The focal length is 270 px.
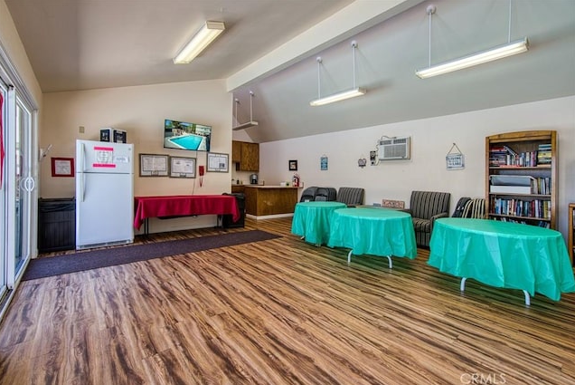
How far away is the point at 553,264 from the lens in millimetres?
2374

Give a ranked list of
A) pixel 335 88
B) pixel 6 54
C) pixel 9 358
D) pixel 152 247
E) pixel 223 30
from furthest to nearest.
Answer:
pixel 335 88, pixel 152 247, pixel 223 30, pixel 6 54, pixel 9 358

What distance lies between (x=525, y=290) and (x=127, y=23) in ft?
15.5

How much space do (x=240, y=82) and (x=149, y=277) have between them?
14.1 feet

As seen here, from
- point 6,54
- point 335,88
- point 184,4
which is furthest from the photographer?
point 335,88

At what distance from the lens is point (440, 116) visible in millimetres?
5295

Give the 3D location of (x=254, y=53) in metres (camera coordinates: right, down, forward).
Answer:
(-0.59, -2.45, 4.83)

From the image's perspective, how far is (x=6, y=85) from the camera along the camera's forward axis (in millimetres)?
2594

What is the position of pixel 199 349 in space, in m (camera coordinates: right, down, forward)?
(-0.62, 1.09, 1.90)

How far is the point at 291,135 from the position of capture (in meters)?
8.38

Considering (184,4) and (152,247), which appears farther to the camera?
(152,247)

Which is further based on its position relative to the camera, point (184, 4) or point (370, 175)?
point (370, 175)

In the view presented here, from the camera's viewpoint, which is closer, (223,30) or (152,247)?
(223,30)

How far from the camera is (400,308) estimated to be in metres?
2.52

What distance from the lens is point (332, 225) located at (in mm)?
4205

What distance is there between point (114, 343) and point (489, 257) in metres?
3.25

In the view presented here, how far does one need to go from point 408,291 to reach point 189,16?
3.87 meters

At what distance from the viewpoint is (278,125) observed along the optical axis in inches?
322

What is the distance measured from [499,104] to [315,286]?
4.36 meters

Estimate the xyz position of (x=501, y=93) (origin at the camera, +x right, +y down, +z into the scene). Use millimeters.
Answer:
(3423, -1578, 4374)

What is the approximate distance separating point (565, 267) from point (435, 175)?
10.4 ft

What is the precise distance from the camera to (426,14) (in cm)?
360

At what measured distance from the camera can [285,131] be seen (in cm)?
835
